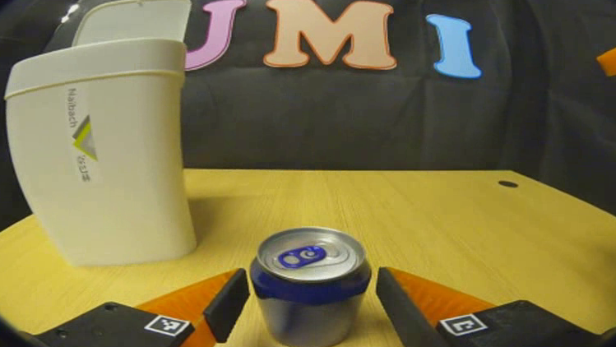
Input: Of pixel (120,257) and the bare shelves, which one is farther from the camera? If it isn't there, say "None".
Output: None
Input: Find the wooden table. Give the pixel, then the depth in cm. If it isn't there, say "None".
Output: (446,219), 37 cm
Input: Is there a white garbage bin in this image?
Output: yes
Input: Looking at this photo, what's the depth of pixel (500,18) in cm? A rough figure will do.
Output: 45 cm
Input: Find the silver pop can and give the pixel. If it isn't there, say "None".
Output: (310,287)
